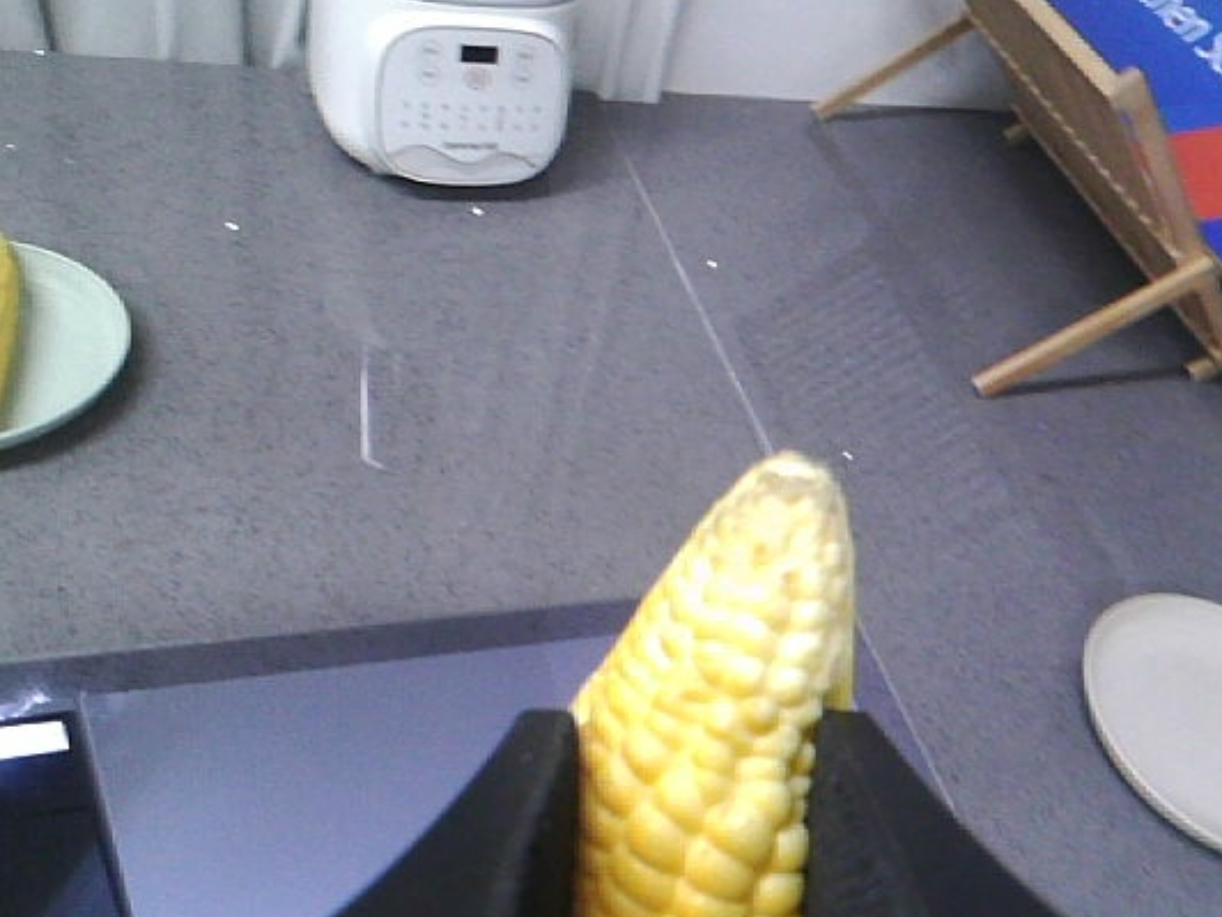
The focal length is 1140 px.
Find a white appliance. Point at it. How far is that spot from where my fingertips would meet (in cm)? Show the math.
Where the fingertips would meet: at (693, 791), depth ≈ 12.0 cm
White appliance: at (439, 88), depth ≈ 87.9 cm
Forward = object depth - fingertip depth = 87.9 - 12.0 = 75.9 cm
Right of the fingertips ≈ -19.3 cm
Down from the fingertips ≈ -35.2 cm
Total distance = sqrt(forward^2 + right^2 + down^2) = sqrt(75.9^2 + (-19.3)^2 + (-35.2)^2) = 85.9 cm
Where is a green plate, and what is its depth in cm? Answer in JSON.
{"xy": [72, 316], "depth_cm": 73.5}
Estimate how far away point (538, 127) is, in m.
0.933
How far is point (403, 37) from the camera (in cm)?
84.1
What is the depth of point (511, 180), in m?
0.960
